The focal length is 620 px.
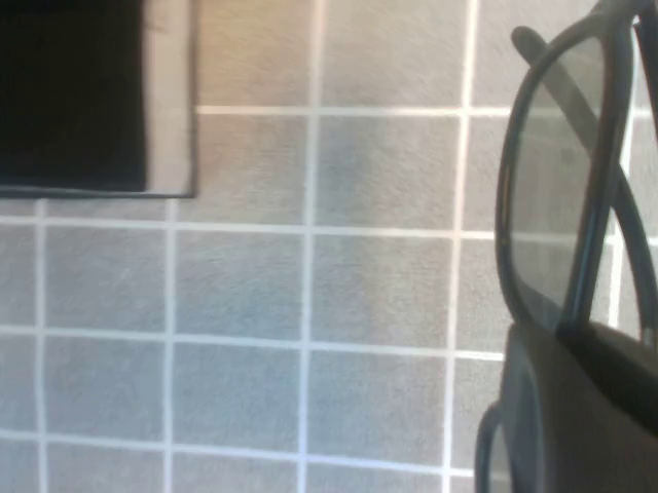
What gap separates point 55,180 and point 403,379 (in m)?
0.126

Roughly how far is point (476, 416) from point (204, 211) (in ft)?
0.376

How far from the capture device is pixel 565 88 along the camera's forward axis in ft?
0.635

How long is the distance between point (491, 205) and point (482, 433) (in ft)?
0.245

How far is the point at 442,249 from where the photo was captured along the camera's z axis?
203 mm

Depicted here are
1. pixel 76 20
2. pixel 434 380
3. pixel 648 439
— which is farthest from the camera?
pixel 434 380

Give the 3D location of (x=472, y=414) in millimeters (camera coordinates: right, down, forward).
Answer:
(50, 53, 204)

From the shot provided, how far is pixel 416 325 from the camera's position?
0.673 feet

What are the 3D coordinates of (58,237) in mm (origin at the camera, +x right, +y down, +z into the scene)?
(-94, -6, 223)

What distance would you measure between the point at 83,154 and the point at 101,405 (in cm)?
9.4

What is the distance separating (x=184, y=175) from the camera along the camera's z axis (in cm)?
21.2

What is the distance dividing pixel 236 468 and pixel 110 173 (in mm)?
110

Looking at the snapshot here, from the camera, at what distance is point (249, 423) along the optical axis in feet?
0.709

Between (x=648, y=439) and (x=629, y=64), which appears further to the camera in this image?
(x=629, y=64)

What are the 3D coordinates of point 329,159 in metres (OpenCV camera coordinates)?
(0.003, -0.032, 0.207)

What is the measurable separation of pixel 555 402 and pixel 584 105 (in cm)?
13.8

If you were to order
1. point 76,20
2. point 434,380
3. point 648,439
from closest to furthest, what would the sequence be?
point 648,439, point 76,20, point 434,380

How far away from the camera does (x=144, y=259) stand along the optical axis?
0.219m

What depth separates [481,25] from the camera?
7.81 inches

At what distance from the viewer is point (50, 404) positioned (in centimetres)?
22.8

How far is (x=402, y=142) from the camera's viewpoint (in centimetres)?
20.3

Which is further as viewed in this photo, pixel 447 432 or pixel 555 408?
pixel 447 432
